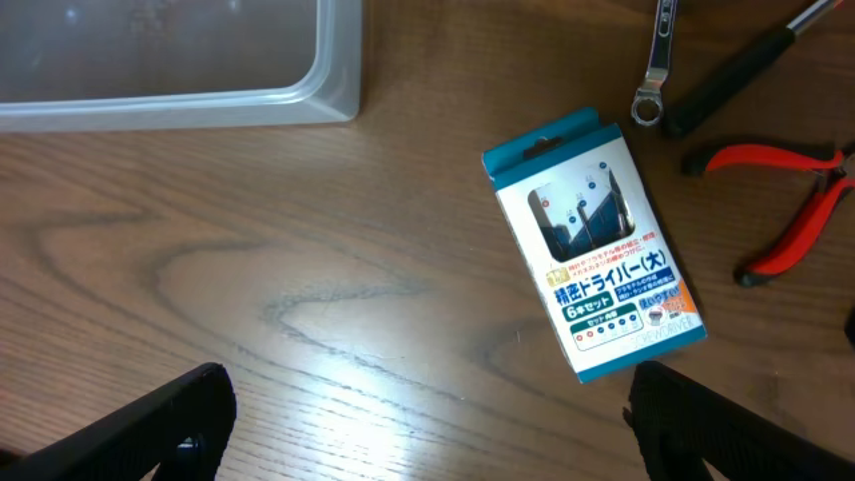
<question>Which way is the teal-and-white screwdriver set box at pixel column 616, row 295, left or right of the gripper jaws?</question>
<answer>Right</answer>
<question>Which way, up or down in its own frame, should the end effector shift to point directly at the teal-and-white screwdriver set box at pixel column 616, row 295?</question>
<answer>Down</answer>
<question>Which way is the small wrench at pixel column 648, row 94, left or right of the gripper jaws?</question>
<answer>Right</answer>
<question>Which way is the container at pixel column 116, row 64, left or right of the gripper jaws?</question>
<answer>Left</answer>
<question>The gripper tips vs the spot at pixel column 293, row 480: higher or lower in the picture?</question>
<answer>Higher</answer>
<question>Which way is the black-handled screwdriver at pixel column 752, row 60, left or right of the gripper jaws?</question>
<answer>Right</answer>
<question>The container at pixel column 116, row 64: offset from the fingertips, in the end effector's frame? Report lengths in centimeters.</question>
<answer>Left 21.5 centimeters / up 5.7 centimeters / forward 24.8 centimeters</answer>
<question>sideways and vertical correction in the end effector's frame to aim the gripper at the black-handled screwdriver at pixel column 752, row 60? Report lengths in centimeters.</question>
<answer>Right 18.6 centimeters / up 6.2 centimeters</answer>
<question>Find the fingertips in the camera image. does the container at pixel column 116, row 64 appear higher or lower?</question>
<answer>Higher</answer>
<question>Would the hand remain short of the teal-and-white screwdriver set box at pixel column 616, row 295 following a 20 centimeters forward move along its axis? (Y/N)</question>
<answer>N</answer>
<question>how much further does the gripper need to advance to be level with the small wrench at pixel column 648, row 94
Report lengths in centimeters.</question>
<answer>Approx. 19.5 centimeters</answer>
